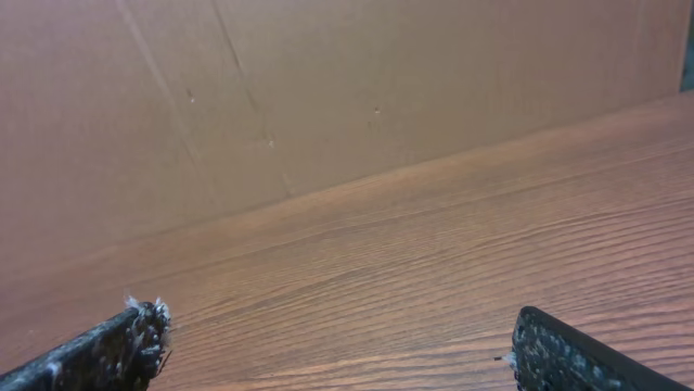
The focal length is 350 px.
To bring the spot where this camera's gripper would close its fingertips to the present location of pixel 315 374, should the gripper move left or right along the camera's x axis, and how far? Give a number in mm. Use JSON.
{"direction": "left", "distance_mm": 25}

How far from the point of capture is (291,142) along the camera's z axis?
620 mm

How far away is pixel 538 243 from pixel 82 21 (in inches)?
28.05

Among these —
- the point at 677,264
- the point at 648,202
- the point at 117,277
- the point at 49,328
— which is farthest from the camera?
the point at 117,277

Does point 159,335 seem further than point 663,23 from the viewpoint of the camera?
No

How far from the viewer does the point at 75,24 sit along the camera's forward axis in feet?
1.798

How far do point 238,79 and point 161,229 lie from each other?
34.9 centimetres

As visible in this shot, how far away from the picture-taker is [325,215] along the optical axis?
555mm

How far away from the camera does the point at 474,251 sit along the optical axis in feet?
1.244

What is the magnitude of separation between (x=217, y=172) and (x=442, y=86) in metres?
0.424

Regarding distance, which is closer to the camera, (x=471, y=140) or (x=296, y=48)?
(x=296, y=48)

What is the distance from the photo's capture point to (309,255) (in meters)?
0.469

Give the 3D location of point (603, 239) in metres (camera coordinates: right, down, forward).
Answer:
(0.251, 0.044, 0.337)

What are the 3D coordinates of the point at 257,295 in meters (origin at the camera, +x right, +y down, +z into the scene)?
(-0.105, 0.124, 0.426)

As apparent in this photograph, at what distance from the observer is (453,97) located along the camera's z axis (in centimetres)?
57.8

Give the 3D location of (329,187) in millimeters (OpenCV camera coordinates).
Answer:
(-27, -12, 652)

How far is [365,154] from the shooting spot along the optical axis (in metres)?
0.626

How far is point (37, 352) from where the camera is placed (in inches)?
18.31

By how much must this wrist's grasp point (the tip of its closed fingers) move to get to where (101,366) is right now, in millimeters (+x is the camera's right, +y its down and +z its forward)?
(-48, -1, -26)

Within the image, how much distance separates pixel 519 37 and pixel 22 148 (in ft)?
2.895

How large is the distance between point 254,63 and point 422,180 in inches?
12.95

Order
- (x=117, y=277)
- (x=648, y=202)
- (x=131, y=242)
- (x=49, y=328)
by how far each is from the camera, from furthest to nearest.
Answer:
(x=131, y=242), (x=117, y=277), (x=49, y=328), (x=648, y=202)

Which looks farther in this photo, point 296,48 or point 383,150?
point 383,150

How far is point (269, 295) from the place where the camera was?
41.9 cm

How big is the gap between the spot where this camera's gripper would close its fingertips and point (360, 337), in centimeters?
25.0

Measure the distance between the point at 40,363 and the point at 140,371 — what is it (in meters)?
0.024

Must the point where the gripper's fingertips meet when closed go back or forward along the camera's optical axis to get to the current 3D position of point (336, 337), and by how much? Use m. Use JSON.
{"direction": "forward", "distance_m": 0.239}
